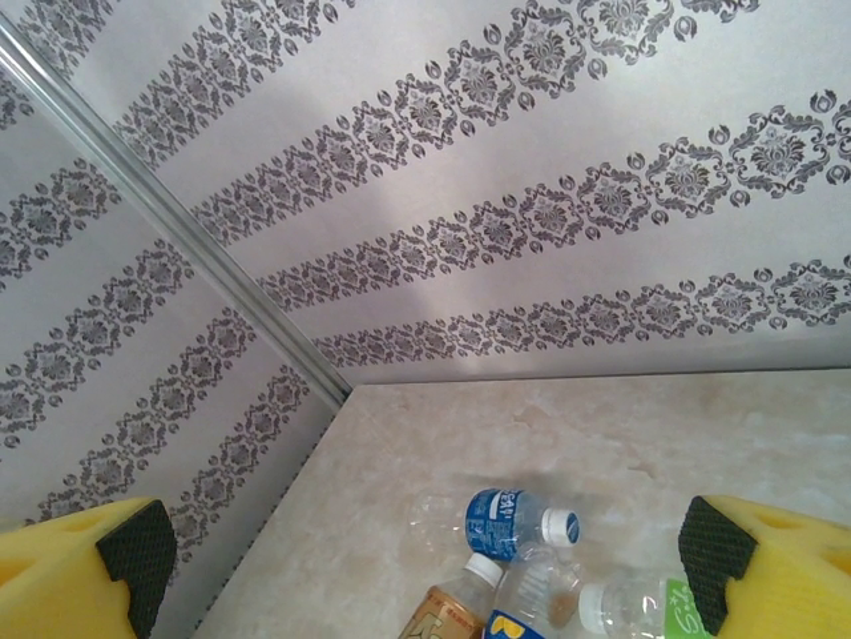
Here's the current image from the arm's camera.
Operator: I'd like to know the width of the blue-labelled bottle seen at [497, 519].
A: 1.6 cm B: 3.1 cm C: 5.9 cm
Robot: C: 5.9 cm
